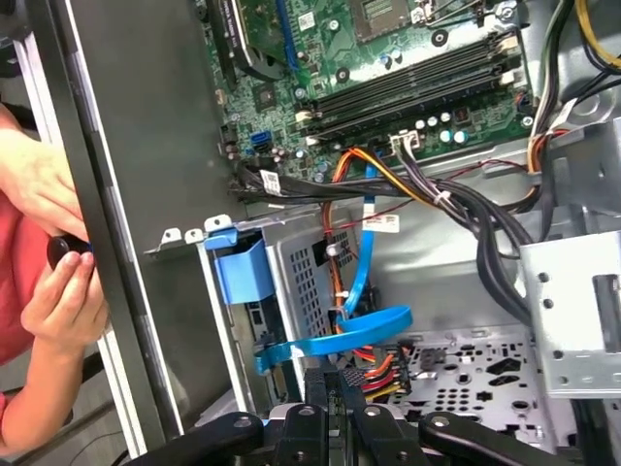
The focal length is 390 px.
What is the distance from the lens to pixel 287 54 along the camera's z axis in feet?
1.009

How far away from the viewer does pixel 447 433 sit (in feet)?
0.331

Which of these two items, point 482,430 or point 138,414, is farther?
point 138,414

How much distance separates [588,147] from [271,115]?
9.56 inches

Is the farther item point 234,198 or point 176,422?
point 234,198

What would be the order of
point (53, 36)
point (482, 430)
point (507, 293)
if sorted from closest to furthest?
1. point (482, 430)
2. point (507, 293)
3. point (53, 36)

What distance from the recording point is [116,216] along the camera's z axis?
0.720 feet

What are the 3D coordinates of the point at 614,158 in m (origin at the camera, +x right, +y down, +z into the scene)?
(0.107, -0.027, 0.133)

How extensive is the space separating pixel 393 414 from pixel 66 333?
1.491 ft

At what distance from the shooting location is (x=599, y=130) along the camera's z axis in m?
0.140

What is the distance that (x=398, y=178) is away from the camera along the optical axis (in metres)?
0.247

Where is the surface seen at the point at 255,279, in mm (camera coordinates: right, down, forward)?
(-27, 22, 201)

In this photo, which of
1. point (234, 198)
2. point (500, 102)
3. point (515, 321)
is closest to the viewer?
point (500, 102)

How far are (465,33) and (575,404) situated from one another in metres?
0.238

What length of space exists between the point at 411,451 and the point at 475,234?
0.521ft

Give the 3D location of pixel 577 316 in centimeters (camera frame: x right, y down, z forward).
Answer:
(9.8, 2.9, 13.9)

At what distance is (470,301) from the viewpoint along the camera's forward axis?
30.9cm

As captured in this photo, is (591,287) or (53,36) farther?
(53,36)

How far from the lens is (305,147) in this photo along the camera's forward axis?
0.327 meters

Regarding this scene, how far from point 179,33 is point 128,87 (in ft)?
0.337

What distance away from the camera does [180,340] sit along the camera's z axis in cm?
26.2

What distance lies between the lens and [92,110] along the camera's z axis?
0.704 feet

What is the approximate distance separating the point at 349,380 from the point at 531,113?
0.217 metres
